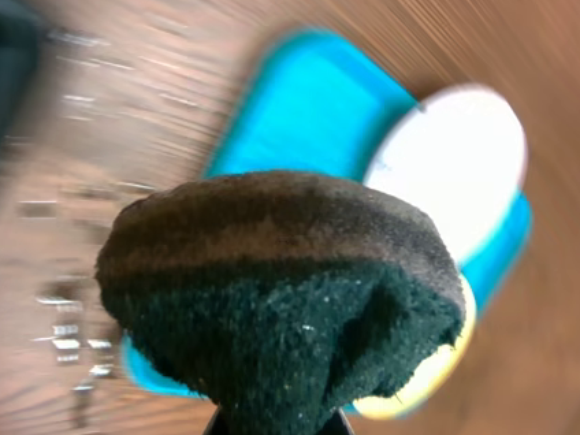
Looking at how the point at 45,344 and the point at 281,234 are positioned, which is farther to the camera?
the point at 45,344

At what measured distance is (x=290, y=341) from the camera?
65mm

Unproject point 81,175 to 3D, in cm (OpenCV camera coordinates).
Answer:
(-12.9, -2.6, 27.1)

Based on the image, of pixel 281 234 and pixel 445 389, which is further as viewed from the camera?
pixel 445 389

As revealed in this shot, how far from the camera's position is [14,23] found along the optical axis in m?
0.223

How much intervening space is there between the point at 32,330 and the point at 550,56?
53.1 centimetres

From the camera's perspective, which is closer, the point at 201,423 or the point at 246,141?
the point at 246,141

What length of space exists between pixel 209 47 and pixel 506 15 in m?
0.287

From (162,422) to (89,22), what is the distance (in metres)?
0.317

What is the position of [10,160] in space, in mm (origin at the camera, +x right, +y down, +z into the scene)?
(-159, -32, 247)

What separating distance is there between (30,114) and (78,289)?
119 mm

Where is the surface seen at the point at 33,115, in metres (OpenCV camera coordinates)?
(-0.145, -0.057, 0.246)

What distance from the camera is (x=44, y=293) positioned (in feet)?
0.934

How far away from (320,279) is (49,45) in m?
0.242

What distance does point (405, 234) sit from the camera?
77 mm

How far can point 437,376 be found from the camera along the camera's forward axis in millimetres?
597

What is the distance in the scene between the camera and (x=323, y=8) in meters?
0.315

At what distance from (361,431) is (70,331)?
39.8 centimetres

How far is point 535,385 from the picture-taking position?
795 mm

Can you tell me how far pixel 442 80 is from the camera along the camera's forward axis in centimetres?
39.9

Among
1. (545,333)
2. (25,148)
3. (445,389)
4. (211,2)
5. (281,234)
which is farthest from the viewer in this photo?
(545,333)

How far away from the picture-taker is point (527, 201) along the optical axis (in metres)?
0.517

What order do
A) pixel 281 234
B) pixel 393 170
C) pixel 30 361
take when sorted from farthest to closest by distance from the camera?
1. pixel 393 170
2. pixel 30 361
3. pixel 281 234
